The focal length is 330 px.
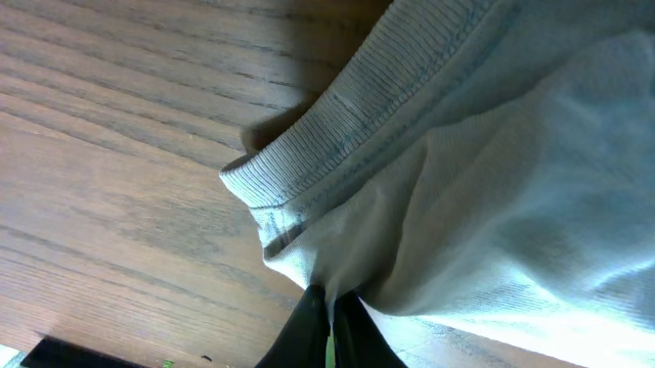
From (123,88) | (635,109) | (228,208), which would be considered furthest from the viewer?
(228,208)

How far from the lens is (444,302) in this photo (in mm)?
95

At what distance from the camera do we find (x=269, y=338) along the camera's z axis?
162 mm

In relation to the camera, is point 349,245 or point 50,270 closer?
point 349,245

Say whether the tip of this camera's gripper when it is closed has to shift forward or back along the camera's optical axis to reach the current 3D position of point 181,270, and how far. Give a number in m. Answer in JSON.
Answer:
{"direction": "forward", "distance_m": 0.044}

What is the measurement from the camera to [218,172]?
3.89 inches

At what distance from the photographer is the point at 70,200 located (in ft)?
0.414

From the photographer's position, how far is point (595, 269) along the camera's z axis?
77 millimetres

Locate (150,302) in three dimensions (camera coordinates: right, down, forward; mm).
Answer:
(-90, 59, 166)

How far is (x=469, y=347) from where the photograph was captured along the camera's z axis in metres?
0.129

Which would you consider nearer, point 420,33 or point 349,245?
point 420,33

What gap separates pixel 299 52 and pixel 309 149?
2.3 centimetres

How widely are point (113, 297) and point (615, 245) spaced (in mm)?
209

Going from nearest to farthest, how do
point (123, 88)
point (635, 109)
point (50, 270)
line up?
1. point (635, 109)
2. point (123, 88)
3. point (50, 270)

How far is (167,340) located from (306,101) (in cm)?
18.4

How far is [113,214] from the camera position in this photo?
12.5 cm

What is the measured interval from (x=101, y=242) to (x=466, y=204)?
0.477 feet

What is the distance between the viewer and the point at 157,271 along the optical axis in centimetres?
14.5

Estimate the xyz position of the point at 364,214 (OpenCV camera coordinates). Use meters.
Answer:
(0.009, 0.008, 0.087)

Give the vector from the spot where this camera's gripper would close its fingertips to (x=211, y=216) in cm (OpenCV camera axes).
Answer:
(-3.9, -2.3, 1.8)

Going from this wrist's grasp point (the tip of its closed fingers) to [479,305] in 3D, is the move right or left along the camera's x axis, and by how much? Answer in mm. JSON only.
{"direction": "right", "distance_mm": 43}

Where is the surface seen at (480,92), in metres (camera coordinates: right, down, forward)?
(0.030, -0.018, 0.067)

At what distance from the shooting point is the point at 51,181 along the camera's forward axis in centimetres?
12.1

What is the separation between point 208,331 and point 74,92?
0.131m

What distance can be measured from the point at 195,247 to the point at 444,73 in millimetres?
106

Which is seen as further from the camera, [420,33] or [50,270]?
[50,270]

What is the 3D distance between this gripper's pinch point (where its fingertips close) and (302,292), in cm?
3.7
